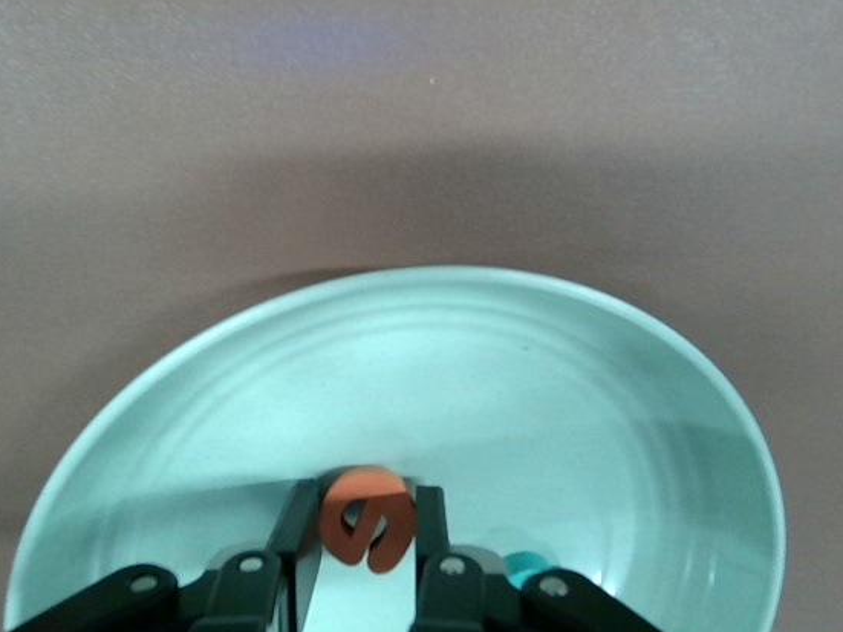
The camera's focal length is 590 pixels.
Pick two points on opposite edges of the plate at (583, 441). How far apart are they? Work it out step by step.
Real span ~ 16.8 cm
Edges: (80, 437), (776, 478)
Span in the image = sqrt((776 - 80)**2 + (478 - 437)**2) = 697 px
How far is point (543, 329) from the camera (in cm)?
14.9
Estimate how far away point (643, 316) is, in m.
0.135
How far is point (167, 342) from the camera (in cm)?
14.6
